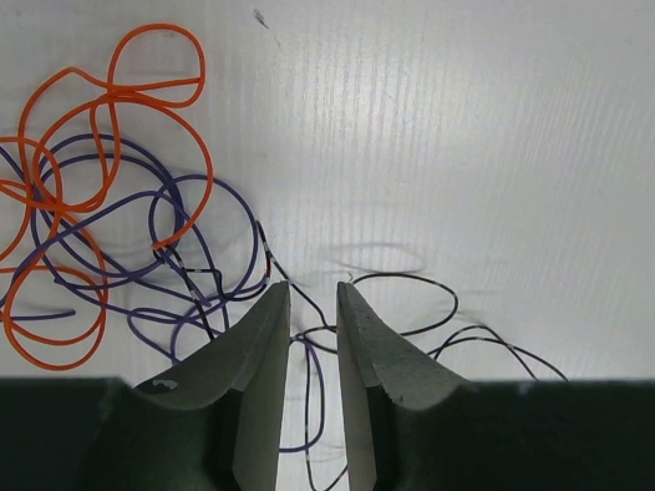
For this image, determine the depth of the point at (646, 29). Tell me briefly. The point at (646, 29) has a depth from the camera of 20.6 centimetres.
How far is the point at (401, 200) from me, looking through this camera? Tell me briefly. Measured from the camera, the point at (401, 200) is 21.4 centimetres away.
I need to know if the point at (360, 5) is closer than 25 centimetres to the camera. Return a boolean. True
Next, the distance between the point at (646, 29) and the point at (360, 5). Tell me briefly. The point at (646, 29) and the point at (360, 5) are 12.6 centimetres apart.
